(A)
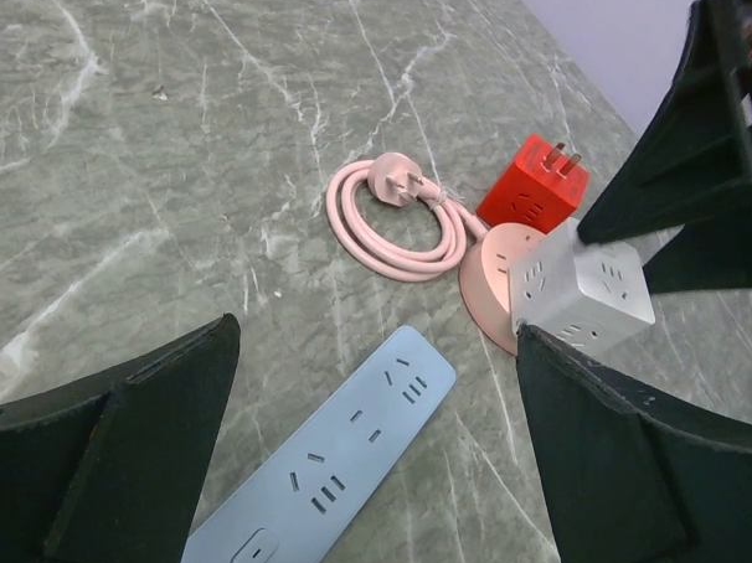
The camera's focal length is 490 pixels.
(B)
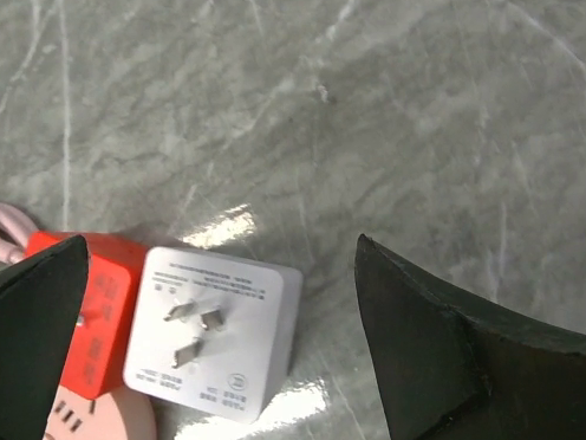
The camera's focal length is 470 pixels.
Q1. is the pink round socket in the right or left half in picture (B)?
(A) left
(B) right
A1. (A) left

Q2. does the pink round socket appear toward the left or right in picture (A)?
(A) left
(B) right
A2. (B) right

